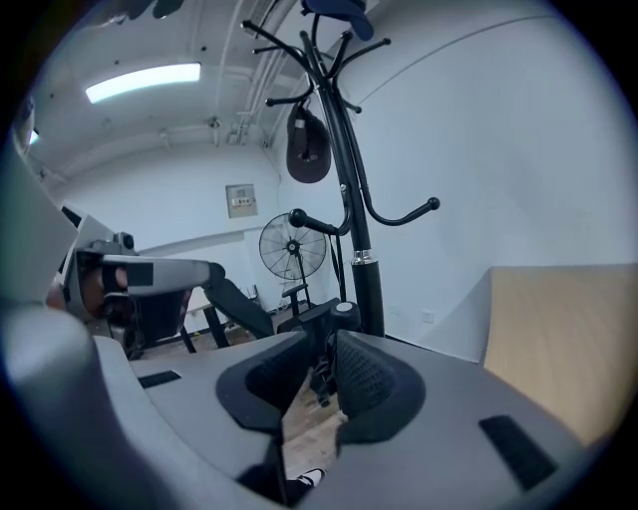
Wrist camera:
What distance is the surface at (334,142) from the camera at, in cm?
Somewhere near 23.9 centimeters.
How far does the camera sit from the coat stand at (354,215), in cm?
Its depth is about 24.5 centimeters.
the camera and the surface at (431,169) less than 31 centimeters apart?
No.
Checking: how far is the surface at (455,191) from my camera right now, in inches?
26.1 inches from the camera.
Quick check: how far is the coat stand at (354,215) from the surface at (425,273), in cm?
About 96.4 centimeters.
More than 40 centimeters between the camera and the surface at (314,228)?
No.
